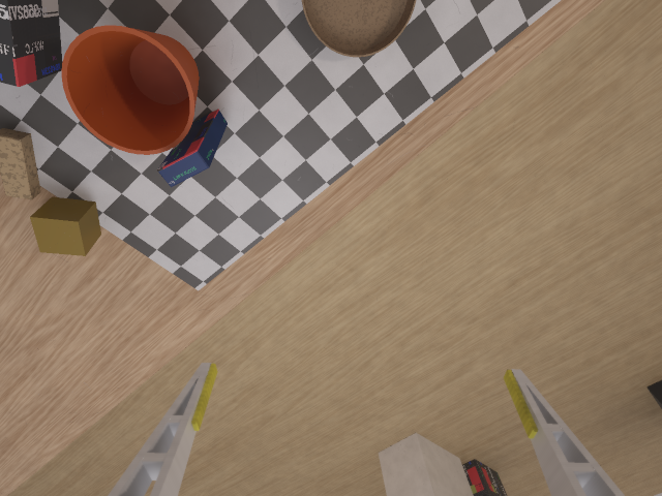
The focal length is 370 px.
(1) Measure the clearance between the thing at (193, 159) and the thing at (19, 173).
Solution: Around 0.134 m
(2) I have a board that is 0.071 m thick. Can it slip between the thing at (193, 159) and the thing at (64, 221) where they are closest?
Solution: Yes
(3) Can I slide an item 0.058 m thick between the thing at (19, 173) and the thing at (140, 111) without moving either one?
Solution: Yes
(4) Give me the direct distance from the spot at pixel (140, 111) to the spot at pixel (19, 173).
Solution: Around 0.132 m
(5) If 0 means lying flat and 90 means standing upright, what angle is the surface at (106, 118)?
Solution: Around 81°
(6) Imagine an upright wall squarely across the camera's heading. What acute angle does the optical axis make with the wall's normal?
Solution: Around 55°
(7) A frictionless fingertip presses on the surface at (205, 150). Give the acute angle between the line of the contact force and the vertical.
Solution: Around 90°
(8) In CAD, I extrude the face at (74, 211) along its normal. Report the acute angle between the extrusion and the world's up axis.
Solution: Around 90°
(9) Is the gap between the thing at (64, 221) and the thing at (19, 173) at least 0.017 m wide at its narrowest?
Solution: No
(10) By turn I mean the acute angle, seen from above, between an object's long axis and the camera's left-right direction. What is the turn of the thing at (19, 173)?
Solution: Around 75°
